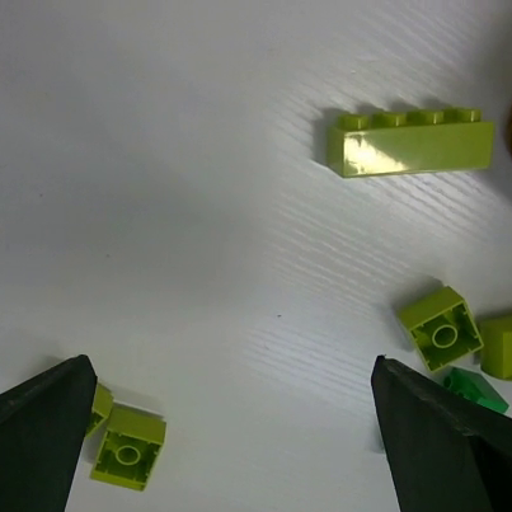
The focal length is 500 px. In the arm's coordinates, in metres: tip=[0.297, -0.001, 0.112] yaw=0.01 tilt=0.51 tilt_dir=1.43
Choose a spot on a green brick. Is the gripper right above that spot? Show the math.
Green brick: at (422, 140)
Spot straight below the gripper: (220, 265)
Error right in the picture ~ 0.084 m
Error up in the picture ~ 0.060 m
Picture right, in the arm's axes = (cos(yaw), sin(yaw)) = (cos(0.01), sin(0.01)) = (1.000, 0.010)
Picture up, in the arm's axes = (-sin(yaw), cos(yaw)) = (-0.010, 1.000)
Move = error right * picture right + error up * picture up = 0.084 * (1.000, 0.010) + 0.060 * (-0.010, 1.000) = (0.083, 0.061) m
Goal = tip + move = (0.297, -0.001) + (0.083, 0.061) = (0.380, 0.060) m
Length of the move = sqrt(0.083**2 + 0.061**2) = 0.103 m
Lined up (within 0.02 m)? 0.103 >= 0.02, so no
